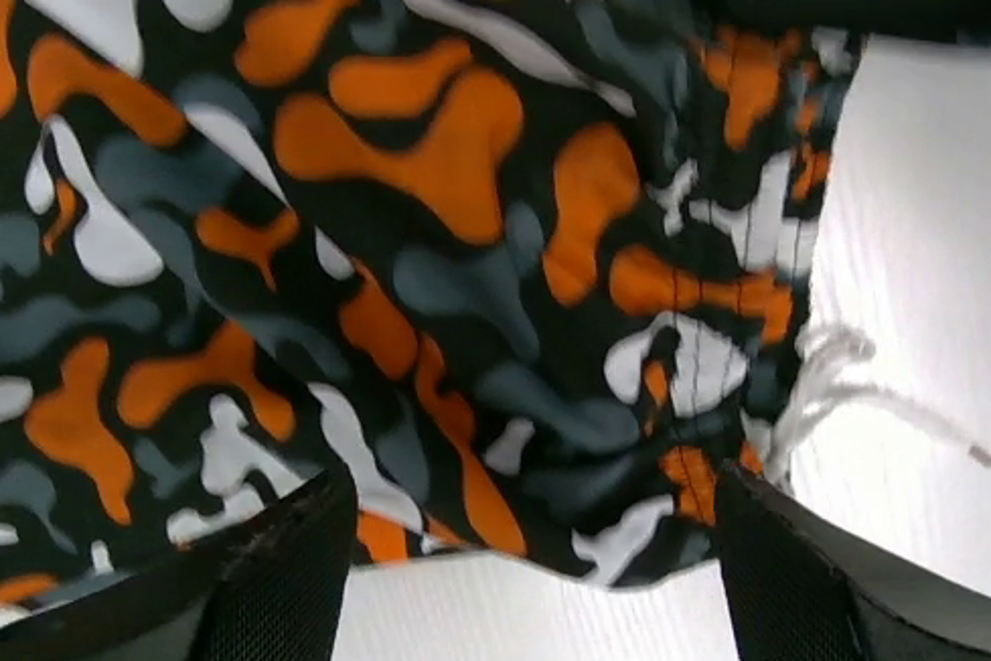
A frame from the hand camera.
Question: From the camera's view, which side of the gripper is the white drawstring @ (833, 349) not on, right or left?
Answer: left

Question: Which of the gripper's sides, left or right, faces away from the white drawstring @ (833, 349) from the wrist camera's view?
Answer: left

